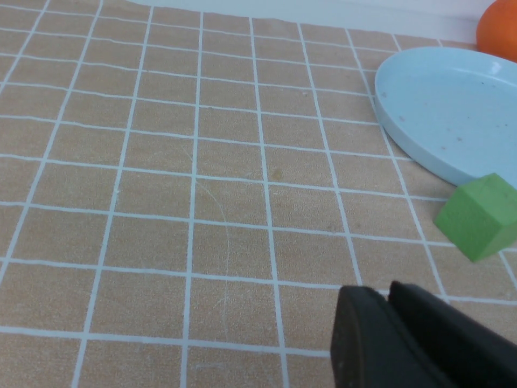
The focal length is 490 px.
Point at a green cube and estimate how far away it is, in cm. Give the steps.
Pixel: (484, 215)
Edge pixels: (457, 247), (511, 186)
Size in the image = √((511 − 457)² + (247 − 186)²) = 81 px
Real size ≈ 4.7 cm
Distance from the camera = focal length × real size / size in the image = 490 × 4.7 / 81 = 28.4 cm
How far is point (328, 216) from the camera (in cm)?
30.7
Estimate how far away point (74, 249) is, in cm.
26.4
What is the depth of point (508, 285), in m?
0.287
